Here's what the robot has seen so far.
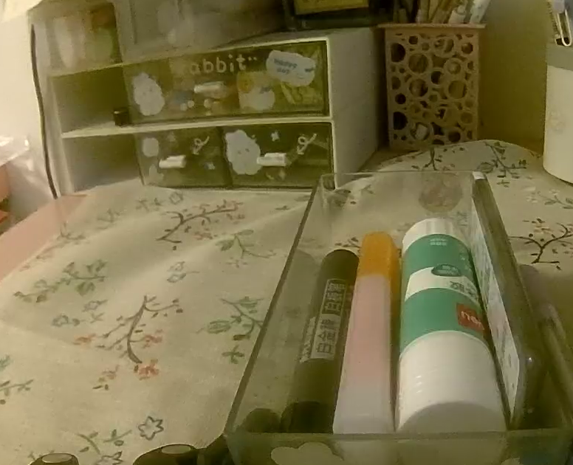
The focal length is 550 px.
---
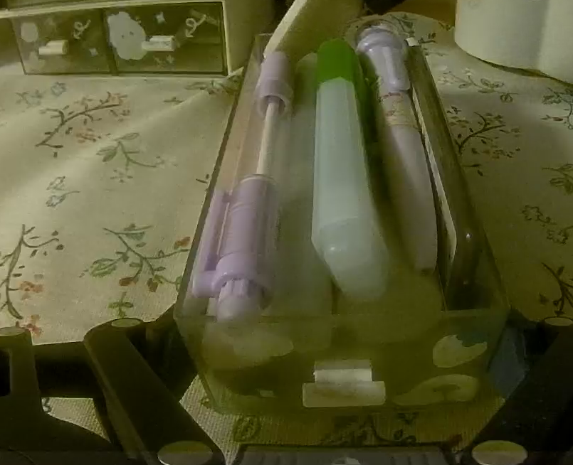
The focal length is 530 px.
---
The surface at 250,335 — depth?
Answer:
Roughly 104 millimetres.
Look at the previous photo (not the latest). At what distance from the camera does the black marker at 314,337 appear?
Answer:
Roughly 165 millimetres.
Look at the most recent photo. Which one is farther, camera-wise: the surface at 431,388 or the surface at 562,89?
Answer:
The surface at 562,89.
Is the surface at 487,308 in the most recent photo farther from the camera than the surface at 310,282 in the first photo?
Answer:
No.
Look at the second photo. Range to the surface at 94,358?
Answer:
Roughly 88 millimetres.
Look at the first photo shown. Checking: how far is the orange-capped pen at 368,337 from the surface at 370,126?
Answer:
Roughly 249 millimetres.
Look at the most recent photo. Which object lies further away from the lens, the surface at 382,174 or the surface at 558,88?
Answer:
The surface at 558,88.
